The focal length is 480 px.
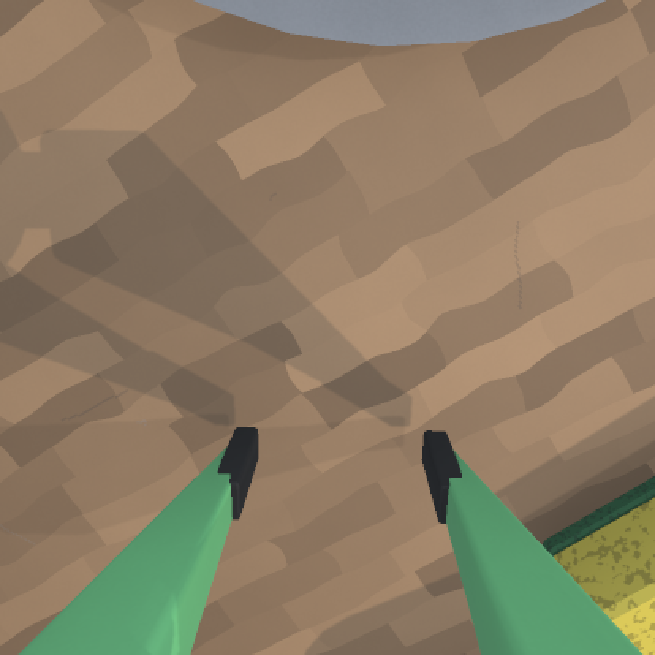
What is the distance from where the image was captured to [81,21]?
12.1cm

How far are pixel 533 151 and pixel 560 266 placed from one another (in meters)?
0.035

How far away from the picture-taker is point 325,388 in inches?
6.00

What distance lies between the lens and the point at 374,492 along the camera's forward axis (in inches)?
6.46

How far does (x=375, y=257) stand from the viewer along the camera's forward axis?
0.139m

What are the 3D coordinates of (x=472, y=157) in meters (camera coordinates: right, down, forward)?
(0.041, -0.048, 0.129)

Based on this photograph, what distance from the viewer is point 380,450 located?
159mm

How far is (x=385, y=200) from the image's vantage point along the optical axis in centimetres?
13.3

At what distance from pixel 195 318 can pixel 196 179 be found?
0.041 metres

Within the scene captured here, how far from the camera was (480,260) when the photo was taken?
0.138 m

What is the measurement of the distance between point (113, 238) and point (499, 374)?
0.124 meters

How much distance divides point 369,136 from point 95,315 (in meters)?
0.097

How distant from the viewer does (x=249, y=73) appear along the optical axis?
4.88 inches

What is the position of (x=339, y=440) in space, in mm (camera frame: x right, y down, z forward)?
(4, 36, 158)

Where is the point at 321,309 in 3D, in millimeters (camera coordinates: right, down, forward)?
(-2, -6, 144)

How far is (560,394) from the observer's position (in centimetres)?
15.1

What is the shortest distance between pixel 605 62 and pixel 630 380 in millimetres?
95
